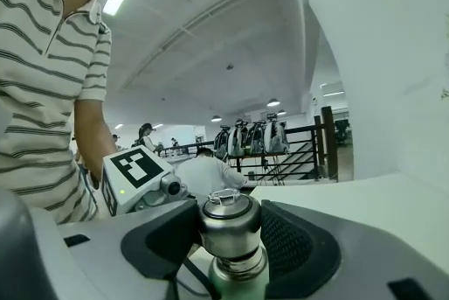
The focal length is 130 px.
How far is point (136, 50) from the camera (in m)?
2.39
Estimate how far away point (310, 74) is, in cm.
252.7
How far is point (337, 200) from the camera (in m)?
0.30
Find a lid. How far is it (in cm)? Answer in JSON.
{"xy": [224, 205], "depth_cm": 9.3}
